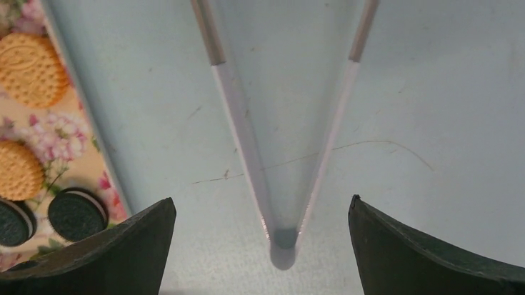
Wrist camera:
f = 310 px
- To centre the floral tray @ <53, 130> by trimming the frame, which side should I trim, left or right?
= right
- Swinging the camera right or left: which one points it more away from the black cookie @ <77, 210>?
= right
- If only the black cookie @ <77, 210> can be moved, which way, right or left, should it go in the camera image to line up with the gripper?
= right
